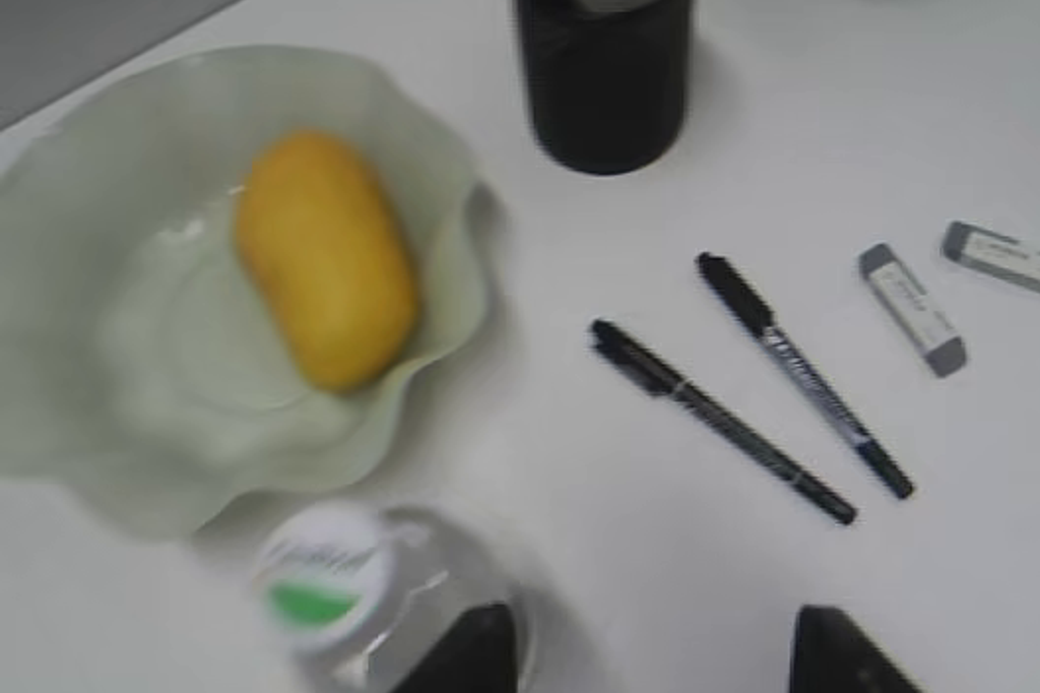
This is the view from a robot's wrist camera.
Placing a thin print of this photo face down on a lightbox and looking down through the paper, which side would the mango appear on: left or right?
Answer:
right
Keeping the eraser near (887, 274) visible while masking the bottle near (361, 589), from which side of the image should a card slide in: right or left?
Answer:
left
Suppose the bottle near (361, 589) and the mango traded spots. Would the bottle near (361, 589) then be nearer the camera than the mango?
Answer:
no
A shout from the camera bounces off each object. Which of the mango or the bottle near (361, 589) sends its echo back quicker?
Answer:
the bottle
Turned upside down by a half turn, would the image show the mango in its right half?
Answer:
yes
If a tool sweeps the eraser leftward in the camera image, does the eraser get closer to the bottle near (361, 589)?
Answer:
yes
